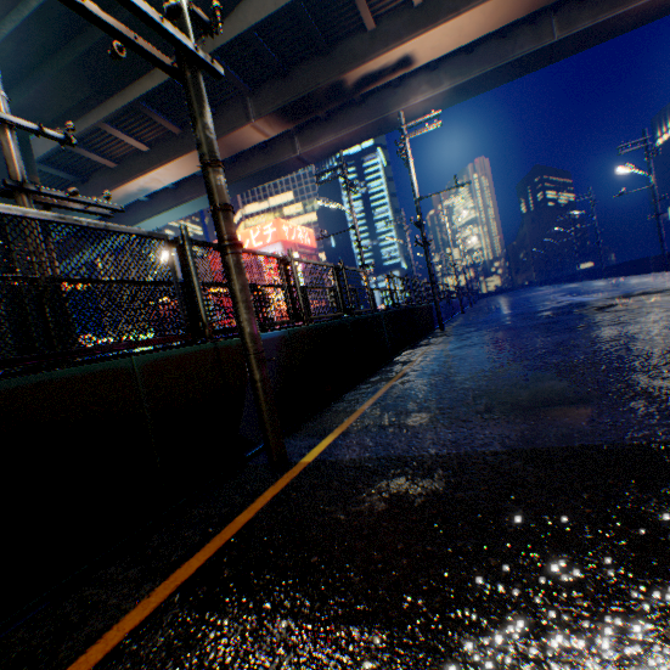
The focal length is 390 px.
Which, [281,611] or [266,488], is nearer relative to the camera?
[281,611]

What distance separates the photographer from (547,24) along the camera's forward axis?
20.6 meters

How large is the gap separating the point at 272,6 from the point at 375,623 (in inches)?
813

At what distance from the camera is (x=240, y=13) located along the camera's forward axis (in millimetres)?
16747

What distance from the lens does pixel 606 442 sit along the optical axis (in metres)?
2.93

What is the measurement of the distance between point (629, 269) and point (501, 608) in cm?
4398

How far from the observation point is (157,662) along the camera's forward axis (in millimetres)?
1565

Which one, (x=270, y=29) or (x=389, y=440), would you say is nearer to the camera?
(x=389, y=440)

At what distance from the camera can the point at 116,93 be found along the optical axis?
17.2 metres

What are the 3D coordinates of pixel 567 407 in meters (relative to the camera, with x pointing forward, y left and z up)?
(3.87, -2.24, -0.72)

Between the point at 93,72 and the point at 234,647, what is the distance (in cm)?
1965

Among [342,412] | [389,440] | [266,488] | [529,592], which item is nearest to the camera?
[529,592]

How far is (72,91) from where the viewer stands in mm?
15617

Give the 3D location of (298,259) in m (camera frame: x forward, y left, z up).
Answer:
(7.17, 0.69, 1.35)

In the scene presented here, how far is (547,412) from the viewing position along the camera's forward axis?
151 inches

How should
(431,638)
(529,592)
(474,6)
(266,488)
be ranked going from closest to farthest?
1. (431,638)
2. (529,592)
3. (266,488)
4. (474,6)

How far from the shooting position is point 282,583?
1.95 metres

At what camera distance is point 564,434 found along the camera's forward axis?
10.6 feet

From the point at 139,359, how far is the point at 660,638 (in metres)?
3.47

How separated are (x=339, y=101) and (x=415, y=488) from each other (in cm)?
2236

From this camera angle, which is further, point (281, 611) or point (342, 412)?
point (342, 412)

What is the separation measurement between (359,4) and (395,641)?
69.6 feet

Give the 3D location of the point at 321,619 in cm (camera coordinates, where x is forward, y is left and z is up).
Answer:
(165, 6, -126)
